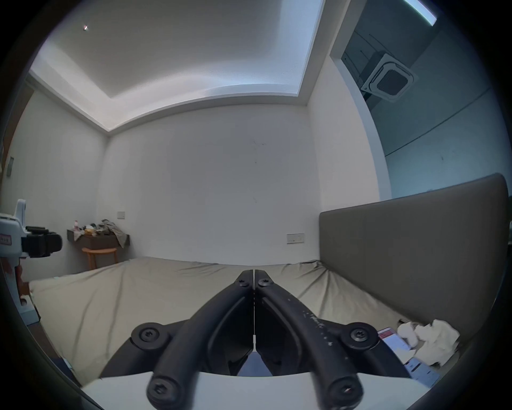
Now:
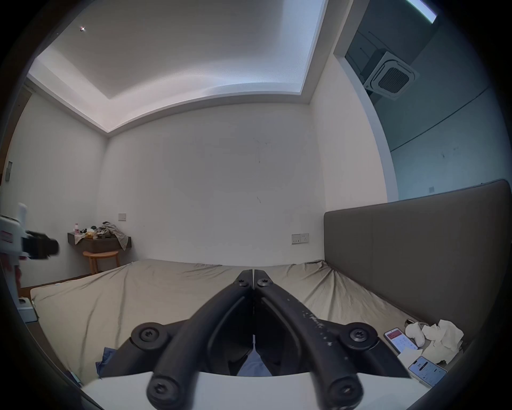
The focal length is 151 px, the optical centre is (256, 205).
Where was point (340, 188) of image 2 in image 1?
[335, 189]
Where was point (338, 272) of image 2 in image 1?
[332, 272]
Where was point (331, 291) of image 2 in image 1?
[323, 290]
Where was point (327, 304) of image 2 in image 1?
[318, 303]
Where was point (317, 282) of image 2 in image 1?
[311, 281]
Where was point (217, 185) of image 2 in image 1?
[214, 185]
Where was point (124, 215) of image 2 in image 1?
[123, 213]
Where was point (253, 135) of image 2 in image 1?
[250, 136]
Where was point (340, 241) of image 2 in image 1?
[335, 241]
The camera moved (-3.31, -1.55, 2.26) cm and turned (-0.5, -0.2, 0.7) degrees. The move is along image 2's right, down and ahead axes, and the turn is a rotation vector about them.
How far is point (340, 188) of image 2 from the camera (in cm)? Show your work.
Same point in image 1: (335, 189)
Lens distortion: too large to triangulate
Estimated depth ~ 116.6 cm
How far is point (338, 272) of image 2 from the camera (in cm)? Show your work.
Same point in image 1: (332, 272)
Lens distortion: too large to triangulate
Estimated depth ~ 102.0 cm
